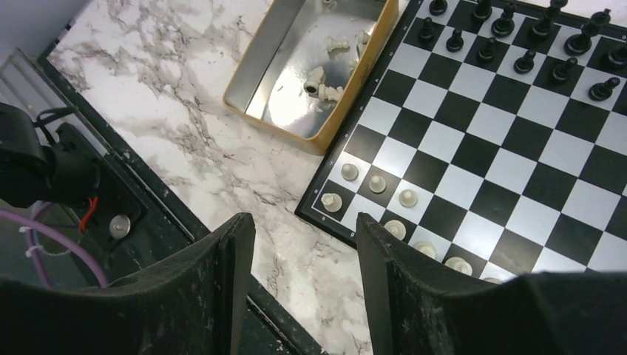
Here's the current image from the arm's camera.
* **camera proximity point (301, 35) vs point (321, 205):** Point (321, 205)
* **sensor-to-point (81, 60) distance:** 46.6 centimeters
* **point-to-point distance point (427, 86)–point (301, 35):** 16.0 centimeters
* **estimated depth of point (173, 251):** 36.3 centimeters
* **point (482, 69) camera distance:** 29.8 centimeters
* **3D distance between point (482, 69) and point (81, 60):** 53.3 centimeters
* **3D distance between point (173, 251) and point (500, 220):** 33.5 centimeters
